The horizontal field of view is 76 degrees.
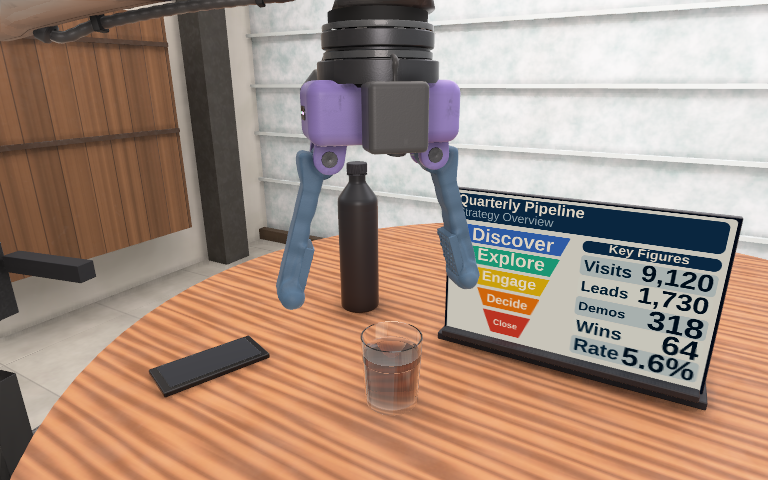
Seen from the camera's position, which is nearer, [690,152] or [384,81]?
[384,81]

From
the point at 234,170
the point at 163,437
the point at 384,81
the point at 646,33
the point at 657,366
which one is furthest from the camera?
the point at 234,170

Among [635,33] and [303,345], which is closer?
[303,345]

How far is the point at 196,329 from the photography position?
0.805 m

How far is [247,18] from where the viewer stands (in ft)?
10.695

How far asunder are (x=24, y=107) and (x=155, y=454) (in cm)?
201.5

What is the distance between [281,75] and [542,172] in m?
1.833

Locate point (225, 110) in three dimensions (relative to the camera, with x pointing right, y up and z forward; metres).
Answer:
(-0.964, 0.788, 2.967)

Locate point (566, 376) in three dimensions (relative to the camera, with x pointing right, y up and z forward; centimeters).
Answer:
(25.1, -18.8, 67.1)

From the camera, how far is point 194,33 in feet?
9.032

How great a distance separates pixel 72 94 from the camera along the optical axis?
211.2cm

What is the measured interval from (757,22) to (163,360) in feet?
8.152

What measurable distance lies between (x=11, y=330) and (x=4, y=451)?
53.05 inches

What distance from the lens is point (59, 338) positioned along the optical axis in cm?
227.5

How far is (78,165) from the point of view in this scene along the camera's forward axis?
2178 millimetres

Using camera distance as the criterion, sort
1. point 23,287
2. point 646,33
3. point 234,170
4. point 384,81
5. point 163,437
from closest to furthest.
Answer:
point 384,81 → point 163,437 → point 646,33 → point 23,287 → point 234,170

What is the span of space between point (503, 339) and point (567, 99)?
203.6 centimetres

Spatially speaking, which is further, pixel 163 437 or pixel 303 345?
pixel 303 345

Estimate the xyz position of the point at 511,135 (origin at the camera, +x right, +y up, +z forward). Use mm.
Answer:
(683, 560, 2615)

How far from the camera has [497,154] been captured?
268.1 centimetres

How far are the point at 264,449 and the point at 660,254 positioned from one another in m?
0.517

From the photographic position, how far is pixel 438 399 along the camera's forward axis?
2.050ft

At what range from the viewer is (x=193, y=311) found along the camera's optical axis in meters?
0.868
